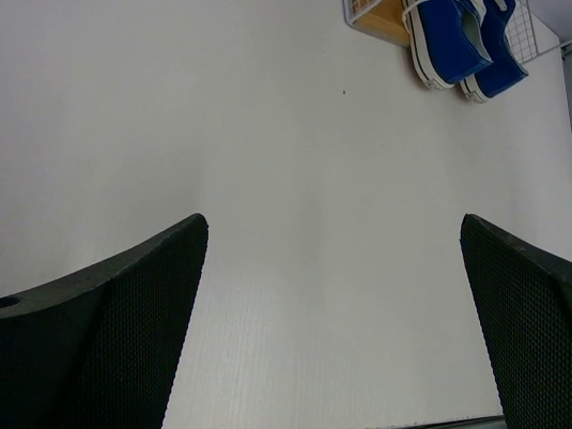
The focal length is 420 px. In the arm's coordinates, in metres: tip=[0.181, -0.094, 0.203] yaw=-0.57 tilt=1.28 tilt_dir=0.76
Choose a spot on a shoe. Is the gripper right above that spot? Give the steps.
Shoe: pixel (444, 13)
Where the gripper would land: (165, 274)
Offset right in the image ≈ 0.256 m
Offset up in the image ≈ 0.307 m
Image right, in the arm's axes = (cos(yaw), sin(yaw)) = (cos(-0.57), sin(-0.57)) = (0.842, -0.540)
Image up, in the arm's axes = (-sin(yaw), cos(yaw)) = (0.540, 0.842)
Move = offset right × image right + offset up × image up = 0.256 × (0.842, -0.540) + 0.307 × (0.540, 0.842) = (0.381, 0.120) m
Target = tip + move = (0.181, -0.094) + (0.381, 0.120) = (0.562, 0.026) m
Length of the move = √(0.381² + 0.120²) = 0.399 m
Lined up (within 0.02 m)? 0.399 ≥ 0.02, so no
